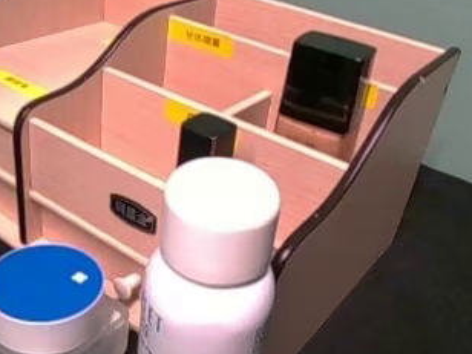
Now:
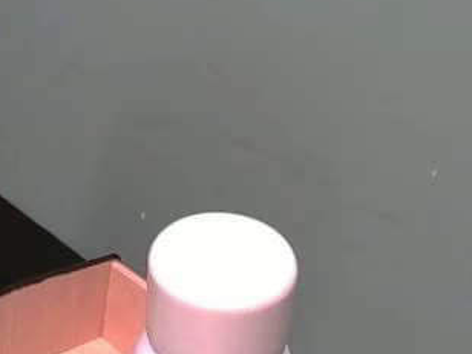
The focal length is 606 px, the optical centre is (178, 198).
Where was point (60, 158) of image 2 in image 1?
out of view
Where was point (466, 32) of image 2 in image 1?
out of view
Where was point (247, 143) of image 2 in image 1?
out of view
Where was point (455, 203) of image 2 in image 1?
out of view
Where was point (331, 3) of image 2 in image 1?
out of view
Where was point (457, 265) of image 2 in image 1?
out of view
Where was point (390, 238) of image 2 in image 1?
out of view
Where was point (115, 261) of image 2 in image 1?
out of view
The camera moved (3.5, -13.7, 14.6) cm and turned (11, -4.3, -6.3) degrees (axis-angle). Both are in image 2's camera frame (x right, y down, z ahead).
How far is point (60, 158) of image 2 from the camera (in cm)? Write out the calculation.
Match in image 1: out of view, so can't triangulate
Depth by eye ≈ 63.8 cm
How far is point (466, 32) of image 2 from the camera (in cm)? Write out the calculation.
Match in image 1: out of view, so can't triangulate
Depth by eye ≈ 33.2 cm
